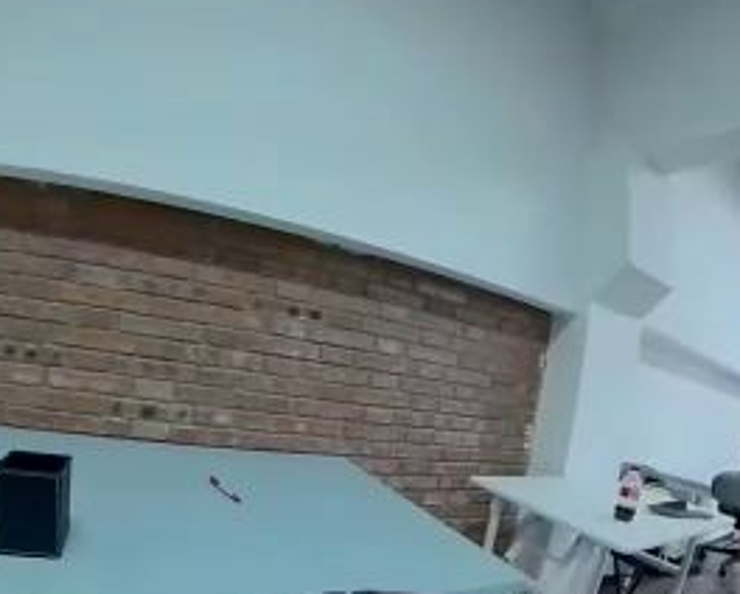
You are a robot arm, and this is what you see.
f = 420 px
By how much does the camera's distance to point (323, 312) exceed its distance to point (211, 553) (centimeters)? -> 75.4 cm
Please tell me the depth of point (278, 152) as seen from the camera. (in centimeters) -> 108.9 cm
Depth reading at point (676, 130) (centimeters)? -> 140.0 cm
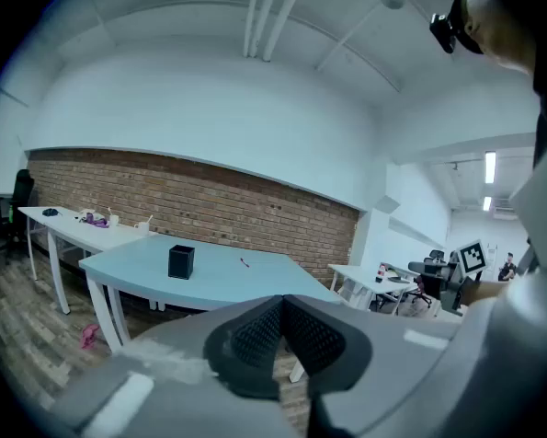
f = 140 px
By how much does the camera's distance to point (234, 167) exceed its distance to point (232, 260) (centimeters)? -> 19.1 cm
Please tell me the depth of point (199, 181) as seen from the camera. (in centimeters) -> 105.6 cm
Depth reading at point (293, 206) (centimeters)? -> 127.8 cm
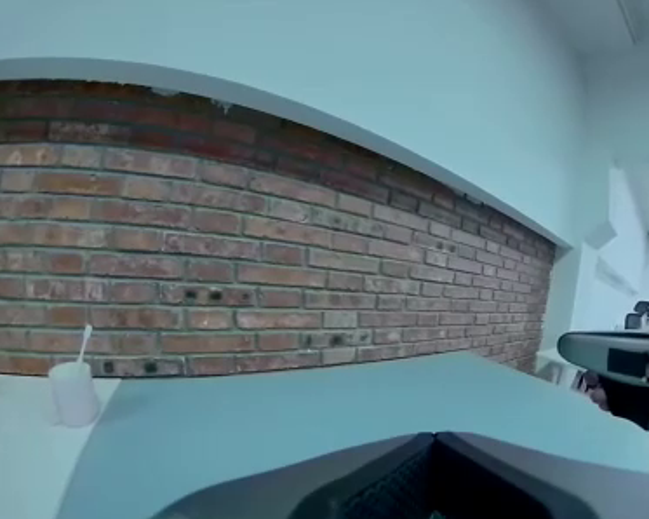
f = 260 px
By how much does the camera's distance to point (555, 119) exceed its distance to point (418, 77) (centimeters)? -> 31.3 cm
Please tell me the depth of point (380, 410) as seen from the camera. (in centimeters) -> 51.0 cm
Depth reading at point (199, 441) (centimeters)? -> 39.0 cm
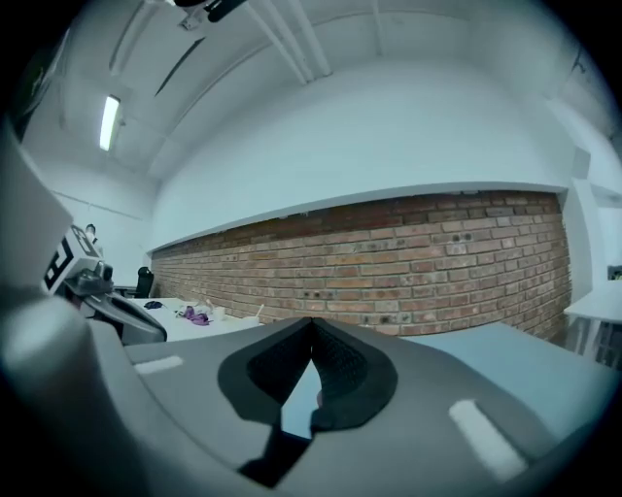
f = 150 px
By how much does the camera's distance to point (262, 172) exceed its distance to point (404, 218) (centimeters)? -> 22.6 cm
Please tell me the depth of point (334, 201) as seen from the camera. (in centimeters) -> 67.7 cm
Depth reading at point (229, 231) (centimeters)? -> 107.5 cm
